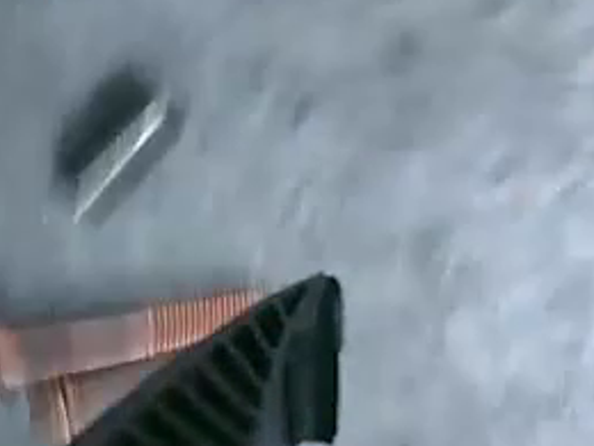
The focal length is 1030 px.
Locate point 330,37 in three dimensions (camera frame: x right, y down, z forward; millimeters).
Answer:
(8, -49, 269)

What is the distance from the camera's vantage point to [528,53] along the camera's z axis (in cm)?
26.2

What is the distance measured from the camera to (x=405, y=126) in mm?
266

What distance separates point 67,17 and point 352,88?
78 millimetres

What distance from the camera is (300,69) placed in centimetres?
27.0

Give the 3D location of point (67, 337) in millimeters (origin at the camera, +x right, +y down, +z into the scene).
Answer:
(-56, 28, 270)

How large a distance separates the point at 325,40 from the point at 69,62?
6.8cm

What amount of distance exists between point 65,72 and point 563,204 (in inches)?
5.33

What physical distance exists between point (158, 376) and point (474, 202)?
167mm

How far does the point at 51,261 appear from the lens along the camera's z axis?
0.917 ft

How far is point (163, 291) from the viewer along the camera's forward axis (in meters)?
0.276

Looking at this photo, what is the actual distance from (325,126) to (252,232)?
0.033 metres

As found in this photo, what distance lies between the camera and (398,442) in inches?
10.61

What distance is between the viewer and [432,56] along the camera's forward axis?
26.5 cm

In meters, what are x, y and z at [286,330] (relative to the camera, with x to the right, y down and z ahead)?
(-0.001, 0.012, 0.115)

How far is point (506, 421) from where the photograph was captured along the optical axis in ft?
0.872

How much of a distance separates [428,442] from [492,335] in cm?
3.2

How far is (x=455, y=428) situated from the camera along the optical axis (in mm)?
267
